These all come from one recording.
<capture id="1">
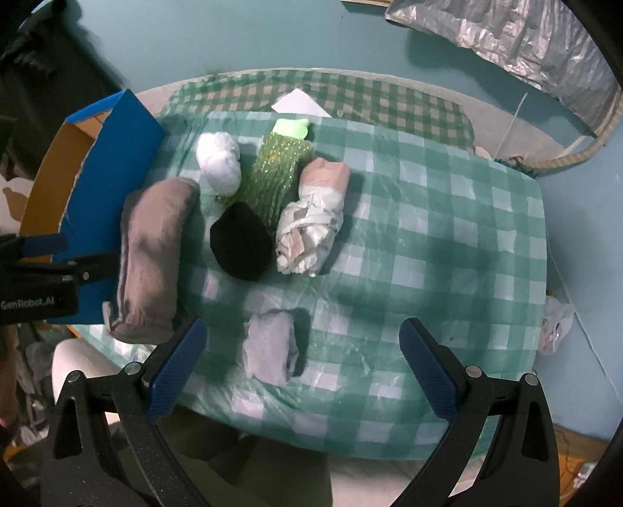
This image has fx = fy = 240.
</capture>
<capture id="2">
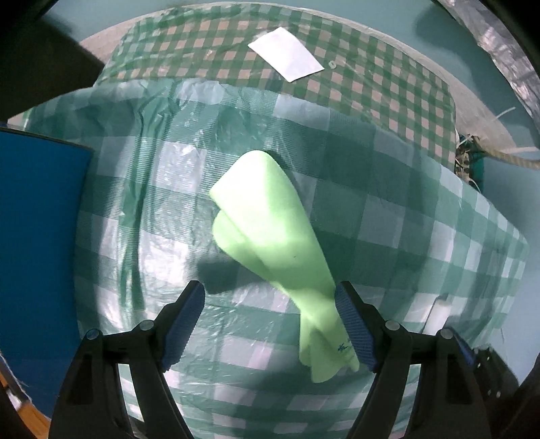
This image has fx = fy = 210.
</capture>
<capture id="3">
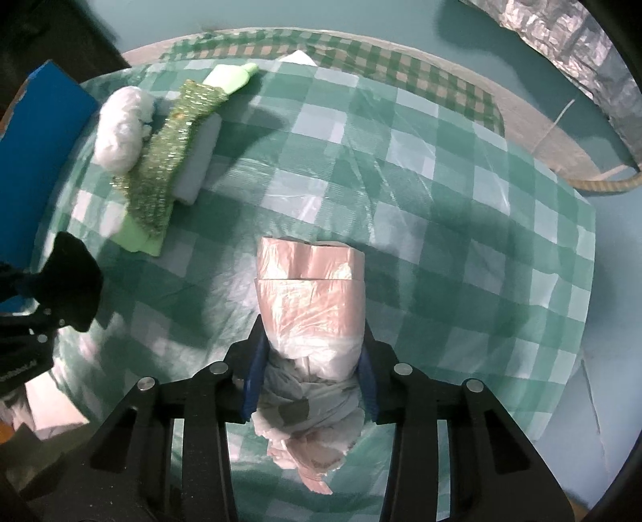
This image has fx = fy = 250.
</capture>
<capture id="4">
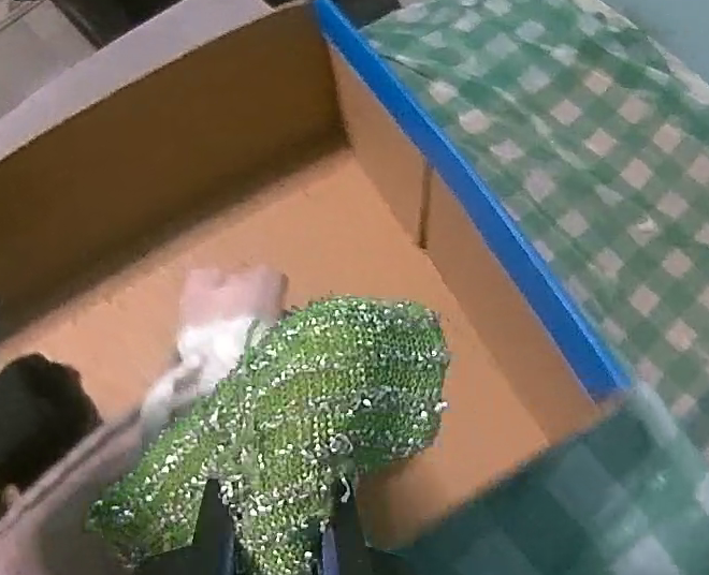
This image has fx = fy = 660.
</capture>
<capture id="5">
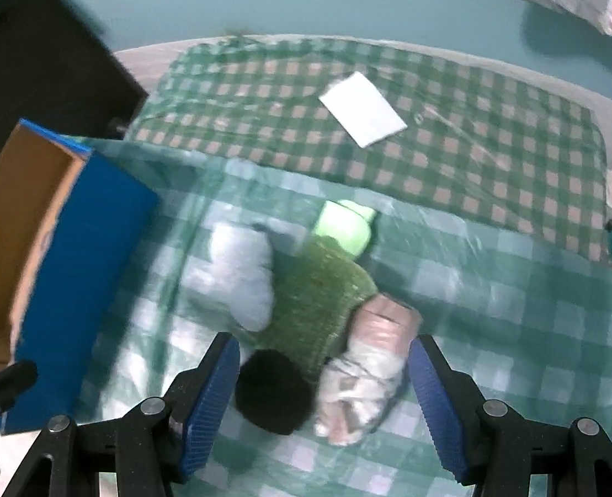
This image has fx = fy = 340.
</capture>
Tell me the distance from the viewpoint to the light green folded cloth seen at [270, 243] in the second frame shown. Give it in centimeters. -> That's 11.3 centimetres.
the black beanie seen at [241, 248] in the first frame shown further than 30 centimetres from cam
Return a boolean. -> false
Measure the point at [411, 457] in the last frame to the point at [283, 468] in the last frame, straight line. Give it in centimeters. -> That's roughly 11.1 centimetres.
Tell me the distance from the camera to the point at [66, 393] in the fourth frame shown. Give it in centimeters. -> I'd estimate 31.5 centimetres.
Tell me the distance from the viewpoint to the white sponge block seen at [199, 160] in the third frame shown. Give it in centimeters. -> It's roughly 14.7 centimetres from the lens.
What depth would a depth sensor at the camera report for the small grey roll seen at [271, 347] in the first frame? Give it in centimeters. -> About 19.3 centimetres from the camera.
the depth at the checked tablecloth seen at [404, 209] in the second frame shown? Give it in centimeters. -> That's 12.3 centimetres.
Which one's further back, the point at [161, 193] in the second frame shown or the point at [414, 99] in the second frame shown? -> It would be the point at [414, 99] in the second frame shown.
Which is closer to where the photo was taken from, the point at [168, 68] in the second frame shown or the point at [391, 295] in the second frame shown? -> The point at [391, 295] in the second frame shown, by the look of it.
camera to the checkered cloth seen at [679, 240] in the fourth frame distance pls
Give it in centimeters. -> That's 72.6 centimetres.
